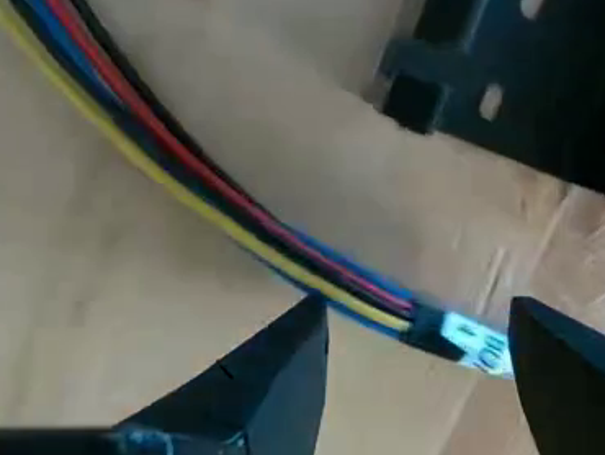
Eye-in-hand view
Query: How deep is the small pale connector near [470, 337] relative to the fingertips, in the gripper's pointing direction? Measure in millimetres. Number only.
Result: 12
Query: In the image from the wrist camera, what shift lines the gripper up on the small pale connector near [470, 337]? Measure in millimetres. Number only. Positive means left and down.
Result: -13, +12
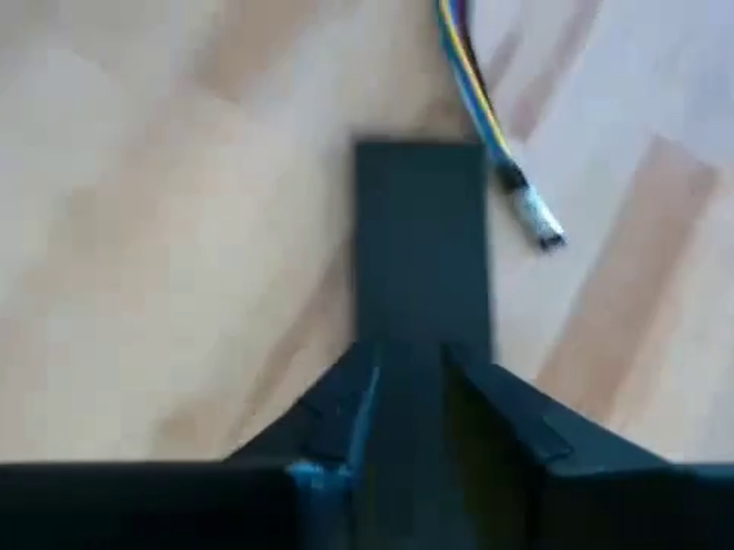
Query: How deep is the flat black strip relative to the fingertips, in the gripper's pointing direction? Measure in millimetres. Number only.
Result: 73
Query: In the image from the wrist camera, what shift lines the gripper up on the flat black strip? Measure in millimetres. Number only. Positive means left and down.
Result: -9, -10
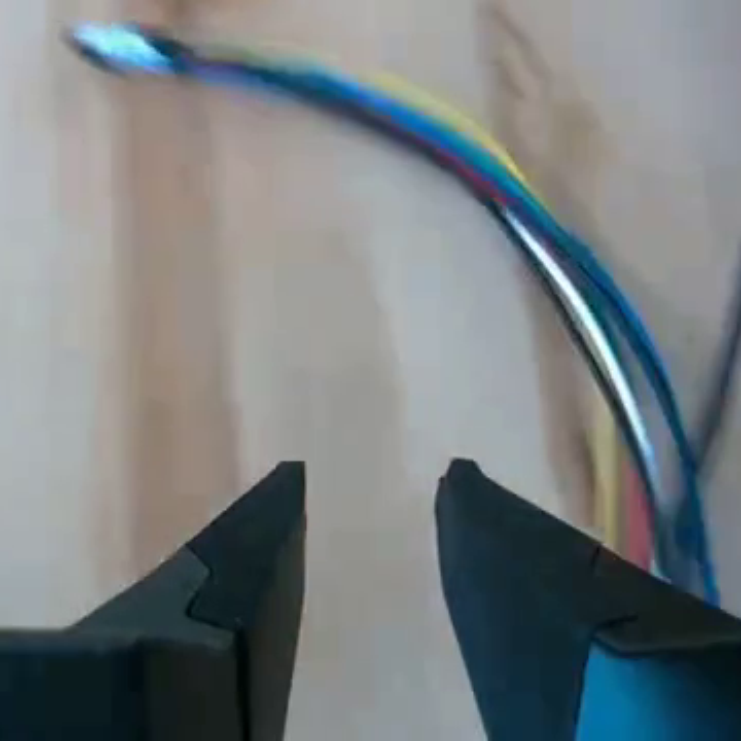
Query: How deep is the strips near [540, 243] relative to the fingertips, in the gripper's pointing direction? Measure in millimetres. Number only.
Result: 85
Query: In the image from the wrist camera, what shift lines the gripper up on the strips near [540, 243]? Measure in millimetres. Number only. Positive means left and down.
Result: -51, -27
